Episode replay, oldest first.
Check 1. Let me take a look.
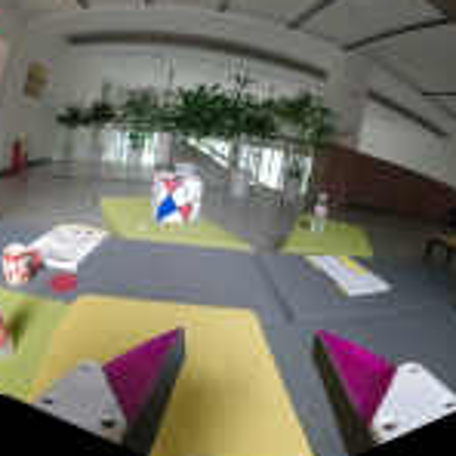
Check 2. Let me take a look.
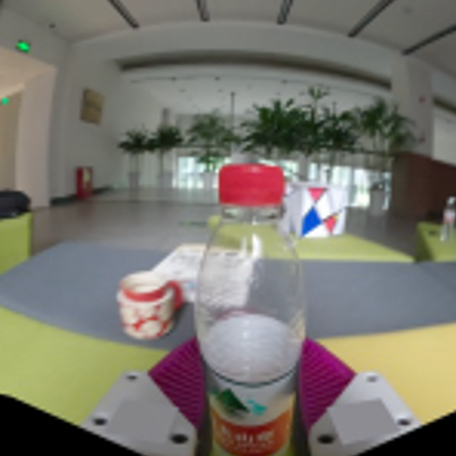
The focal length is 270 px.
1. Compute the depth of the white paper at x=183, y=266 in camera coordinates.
In this image, the depth of the white paper at x=183, y=266 is roughly 0.71m.
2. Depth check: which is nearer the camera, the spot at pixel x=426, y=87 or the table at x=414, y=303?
Weighing the spot at pixel x=426, y=87 against the table at x=414, y=303 for camera distance, the nearer is the table at x=414, y=303.
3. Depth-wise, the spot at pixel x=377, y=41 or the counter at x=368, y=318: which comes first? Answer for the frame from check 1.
Depth-wise, of the spot at pixel x=377, y=41 and the counter at x=368, y=318, the nearer is the counter at x=368, y=318.
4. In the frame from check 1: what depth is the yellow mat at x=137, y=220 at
The camera is separated from the yellow mat at x=137, y=220 by 1.24m.
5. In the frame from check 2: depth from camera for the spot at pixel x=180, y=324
The depth of the spot at pixel x=180, y=324 is 0.46m.
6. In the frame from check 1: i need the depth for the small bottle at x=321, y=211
The range from the camera to the small bottle at x=321, y=211 is 1.48m.
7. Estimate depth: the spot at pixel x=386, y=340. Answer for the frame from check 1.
The range from the camera to the spot at pixel x=386, y=340 is 0.60m.
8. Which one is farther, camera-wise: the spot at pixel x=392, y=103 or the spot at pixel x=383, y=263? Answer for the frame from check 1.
Comparing how far the spot at pixel x=392, y=103 and the spot at pixel x=383, y=263 are from the camera, the farther is the spot at pixel x=392, y=103.
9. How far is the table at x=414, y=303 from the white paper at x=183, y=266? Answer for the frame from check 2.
Straight-line distance, the table at x=414, y=303 to the white paper at x=183, y=266: 0.60m.
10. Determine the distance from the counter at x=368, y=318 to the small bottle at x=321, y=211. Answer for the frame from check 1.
The straight-line distance between the counter at x=368, y=318 and the small bottle at x=321, y=211 is 0.87m.
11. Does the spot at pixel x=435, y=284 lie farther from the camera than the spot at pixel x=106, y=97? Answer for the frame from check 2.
no
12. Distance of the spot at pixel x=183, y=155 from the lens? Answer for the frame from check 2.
The depth at the spot at pixel x=183, y=155 is 6.71m.
